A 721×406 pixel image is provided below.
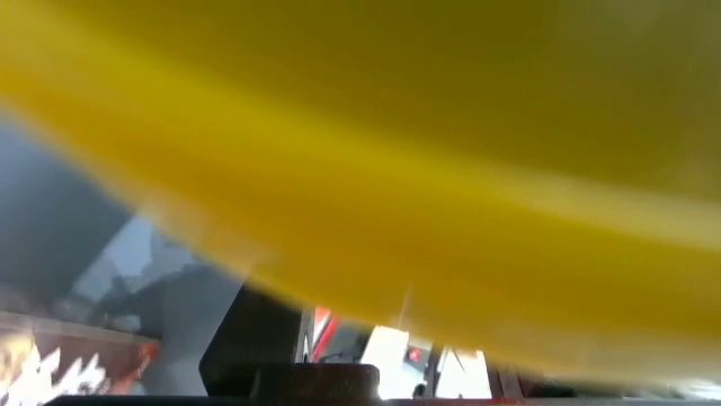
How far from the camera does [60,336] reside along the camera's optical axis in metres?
0.138

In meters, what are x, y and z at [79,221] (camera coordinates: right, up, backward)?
(-0.193, -0.012, -0.254)

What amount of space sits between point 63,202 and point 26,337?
172 millimetres

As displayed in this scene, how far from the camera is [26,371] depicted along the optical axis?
128mm

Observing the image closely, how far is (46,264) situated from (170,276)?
7.7 centimetres

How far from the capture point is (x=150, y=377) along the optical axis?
0.727 ft

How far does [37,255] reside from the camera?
0.787 feet

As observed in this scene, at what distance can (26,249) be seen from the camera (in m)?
0.240

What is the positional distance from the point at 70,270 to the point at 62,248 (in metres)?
0.017

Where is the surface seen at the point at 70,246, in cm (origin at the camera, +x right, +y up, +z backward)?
(-19.3, -2.8, -24.6)

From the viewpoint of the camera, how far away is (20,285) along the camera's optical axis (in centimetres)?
23.1

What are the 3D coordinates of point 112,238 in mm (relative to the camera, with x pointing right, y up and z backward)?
(-169, -23, -253)

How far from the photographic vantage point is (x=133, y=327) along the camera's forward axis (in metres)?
0.232

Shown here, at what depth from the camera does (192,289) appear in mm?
248

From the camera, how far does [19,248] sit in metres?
0.239

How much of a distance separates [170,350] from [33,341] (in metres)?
0.114
